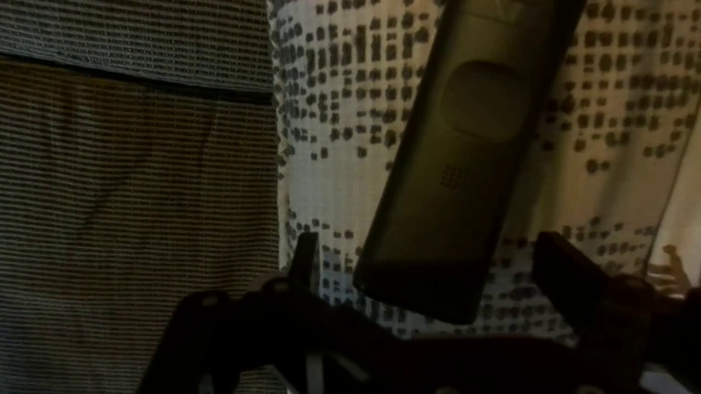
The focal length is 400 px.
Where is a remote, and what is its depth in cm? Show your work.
Pixel: (466, 159)
Endpoints: (406, 124), (521, 164)
Size in pixels = √((521 - 406)² + (164 - 124)²) = 122 px
Physical size ≈ 4.5 cm
Distance from the camera = focal length × physical size / size in pixels = 400 × 4.5 / 122 = 14.8 cm
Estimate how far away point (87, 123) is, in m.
0.317
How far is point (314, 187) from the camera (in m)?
0.198
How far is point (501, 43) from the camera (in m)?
0.142
